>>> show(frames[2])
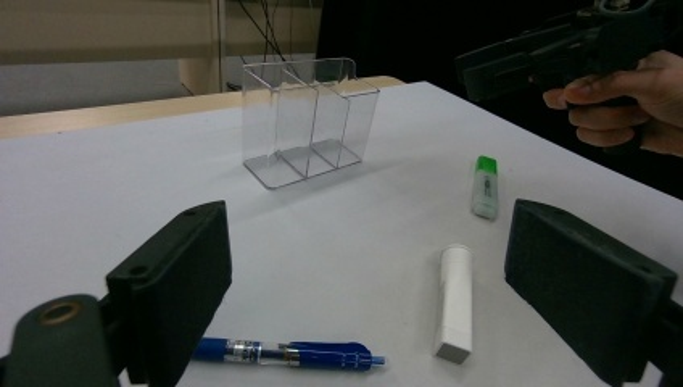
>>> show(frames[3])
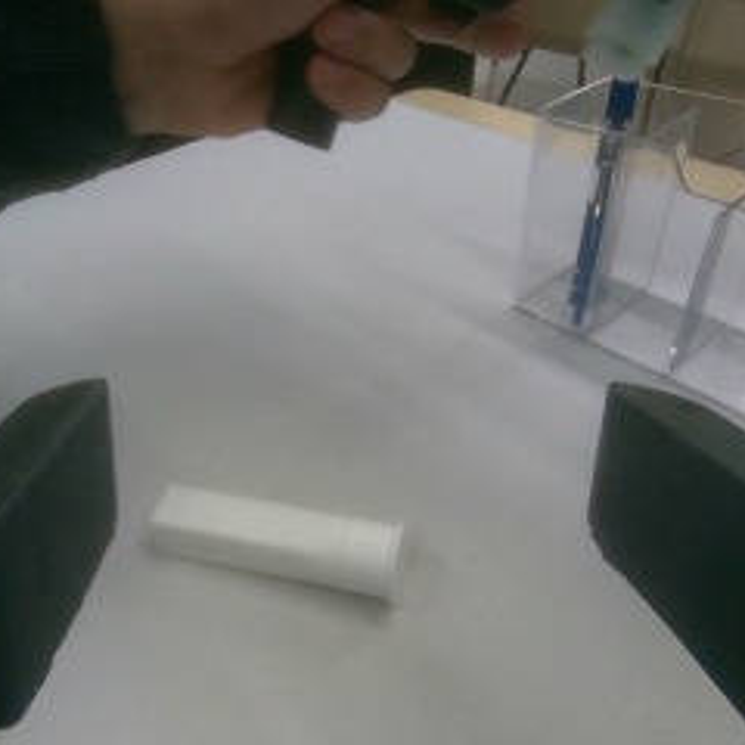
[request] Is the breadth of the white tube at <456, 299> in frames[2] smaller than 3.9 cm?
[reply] yes
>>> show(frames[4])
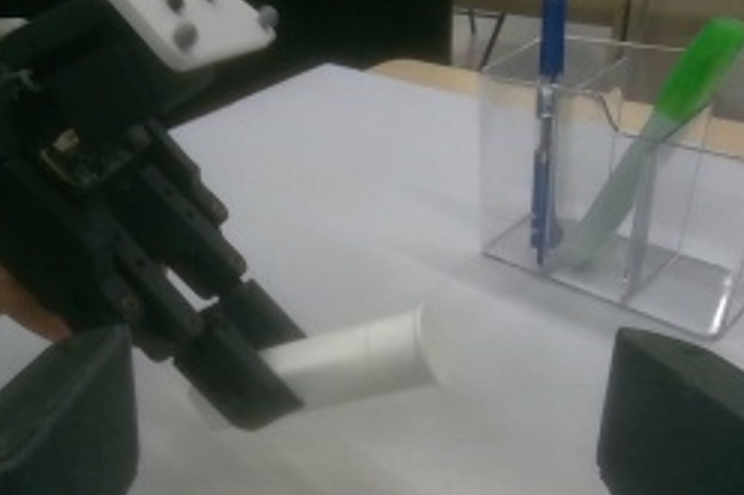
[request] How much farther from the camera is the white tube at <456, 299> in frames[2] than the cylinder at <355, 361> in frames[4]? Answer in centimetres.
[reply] 3.4 cm
